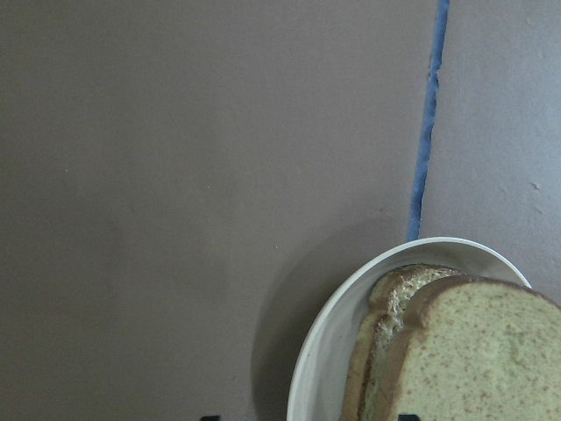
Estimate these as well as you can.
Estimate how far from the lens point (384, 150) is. roughly 269 millimeters
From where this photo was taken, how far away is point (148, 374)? roughly 220 millimeters
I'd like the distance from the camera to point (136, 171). roughly 217 millimeters
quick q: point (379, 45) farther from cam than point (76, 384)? yes
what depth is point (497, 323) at roughly 219 millimeters
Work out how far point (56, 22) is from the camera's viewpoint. roughly 203 millimeters
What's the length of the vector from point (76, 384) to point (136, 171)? roughly 114 millimeters
